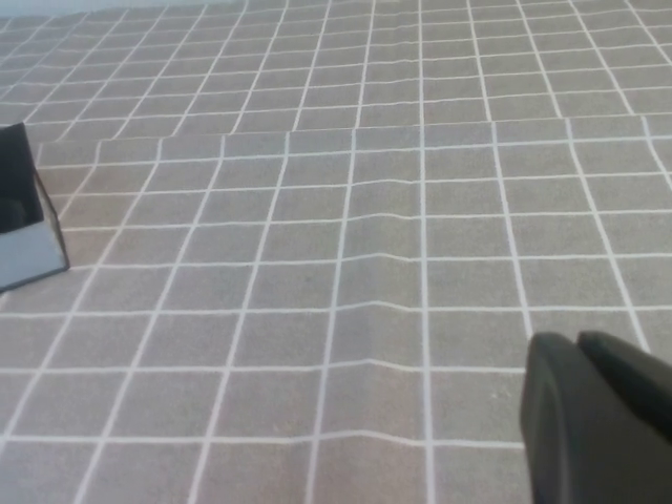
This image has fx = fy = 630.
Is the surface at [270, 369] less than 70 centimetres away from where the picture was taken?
Yes

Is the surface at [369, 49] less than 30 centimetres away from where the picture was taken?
No

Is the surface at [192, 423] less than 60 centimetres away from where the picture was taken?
Yes

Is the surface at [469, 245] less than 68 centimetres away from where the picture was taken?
Yes

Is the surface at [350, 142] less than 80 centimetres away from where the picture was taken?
Yes

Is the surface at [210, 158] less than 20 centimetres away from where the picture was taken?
No

